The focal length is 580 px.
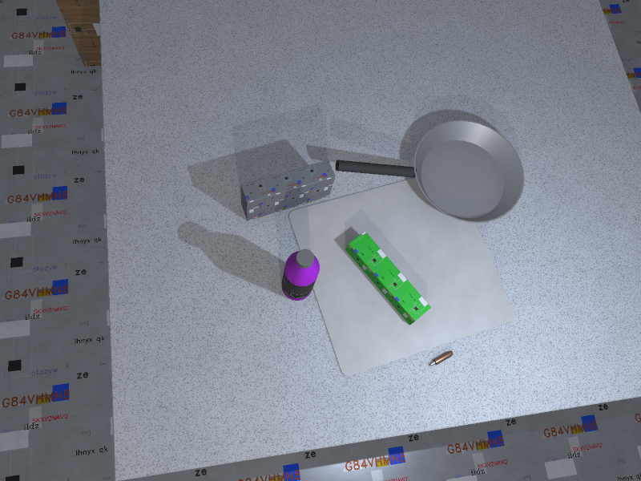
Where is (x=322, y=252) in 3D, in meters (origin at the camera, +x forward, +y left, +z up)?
(1.161, -0.004, -0.025)

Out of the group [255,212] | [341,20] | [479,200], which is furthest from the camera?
[341,20]

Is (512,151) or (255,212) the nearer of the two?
(255,212)

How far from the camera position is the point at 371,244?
1.138 metres

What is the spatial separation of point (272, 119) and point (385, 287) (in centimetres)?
44.3

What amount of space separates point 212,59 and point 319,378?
73.3cm

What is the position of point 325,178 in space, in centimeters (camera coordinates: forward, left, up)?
(111.4, -1.0, 12.0)

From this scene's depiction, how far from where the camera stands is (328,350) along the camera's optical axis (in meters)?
1.100

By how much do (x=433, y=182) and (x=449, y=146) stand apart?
0.324 feet

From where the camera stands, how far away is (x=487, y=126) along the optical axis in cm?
125.5

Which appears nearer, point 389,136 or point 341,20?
point 389,136

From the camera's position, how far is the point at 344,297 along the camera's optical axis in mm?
1135

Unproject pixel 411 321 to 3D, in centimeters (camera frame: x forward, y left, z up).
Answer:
(111.3, -17.6, -15.7)

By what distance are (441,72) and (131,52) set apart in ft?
2.307

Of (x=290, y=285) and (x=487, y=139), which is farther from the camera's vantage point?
(x=487, y=139)

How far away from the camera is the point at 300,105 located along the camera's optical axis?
4.177 feet

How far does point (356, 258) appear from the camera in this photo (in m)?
1.148

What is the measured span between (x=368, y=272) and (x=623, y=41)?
71.48 inches

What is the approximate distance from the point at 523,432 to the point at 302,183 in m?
1.132

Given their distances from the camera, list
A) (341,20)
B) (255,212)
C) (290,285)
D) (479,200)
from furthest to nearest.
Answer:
1. (341,20)
2. (479,200)
3. (255,212)
4. (290,285)

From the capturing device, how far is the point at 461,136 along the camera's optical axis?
127.7 centimetres

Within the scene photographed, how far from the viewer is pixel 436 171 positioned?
125.0cm

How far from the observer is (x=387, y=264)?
3.702 feet
